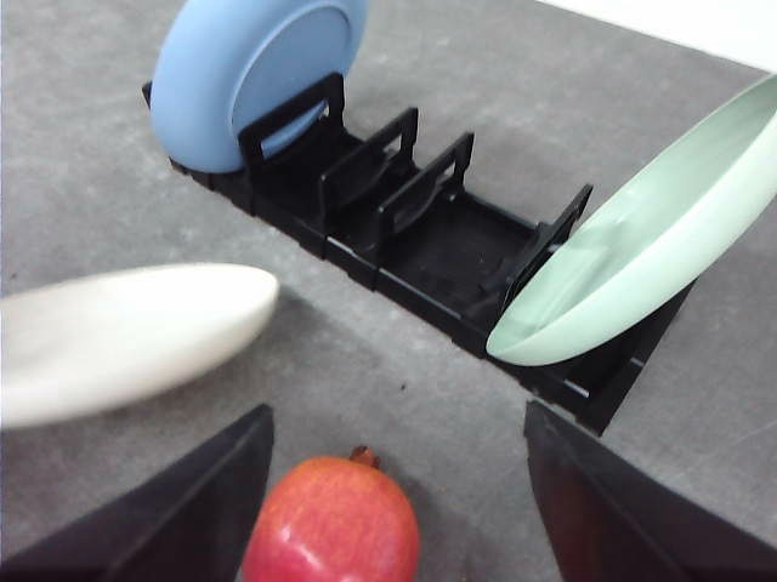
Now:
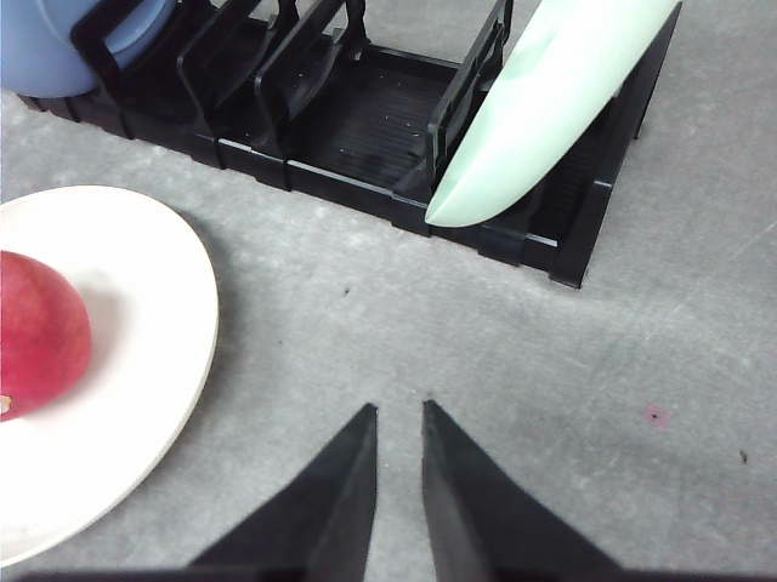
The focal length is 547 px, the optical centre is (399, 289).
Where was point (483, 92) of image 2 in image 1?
[550, 253]
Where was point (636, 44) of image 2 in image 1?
[682, 278]
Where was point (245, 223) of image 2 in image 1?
[331, 309]
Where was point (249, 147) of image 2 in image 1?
[351, 250]
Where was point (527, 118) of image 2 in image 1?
[593, 308]
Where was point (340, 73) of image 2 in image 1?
[435, 206]
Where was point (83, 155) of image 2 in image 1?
[210, 219]
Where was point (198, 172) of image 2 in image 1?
[301, 257]
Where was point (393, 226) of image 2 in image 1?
[453, 342]
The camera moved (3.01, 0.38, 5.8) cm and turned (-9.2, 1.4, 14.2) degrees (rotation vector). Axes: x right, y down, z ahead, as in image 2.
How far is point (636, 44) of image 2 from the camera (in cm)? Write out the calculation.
Match in image 1: (682, 278)
Lens distortion: small
Without the rotation = (682, 278) rotated by (9.2, -1.4, -14.2) degrees = (650, 122)
Disparity in y = 122 - 44 = 78 px
Pixels from centre = 122 - 289 = -167 px
Depth = (focal length * move down - pixels from centre * move ahead) / disparity = (547 * 0.38 - (-167) * 5.8) / 78 = (207.86 - (-968.6)) / 78 = 1176.46 / 78 = 15.1 cm
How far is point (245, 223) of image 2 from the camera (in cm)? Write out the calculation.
Match in image 1: (331, 309)
Lens distortion: small
Without the rotation = (331, 309) rotated by (9.2, -1.4, -14.2) degrees = (313, 240)
Disparity in x = 313 - 245 = 68 px
Pixels from centre = 313 - 399 = -86 px
Depth = (focal length * move right - pixels from centre * move ahead) / disparity = (547 * 3.01 - (-86) * 5.8) / 68 = (1646.47 - (-498.8)) / 68 = 2145.27 / 68 = 31.5 cm
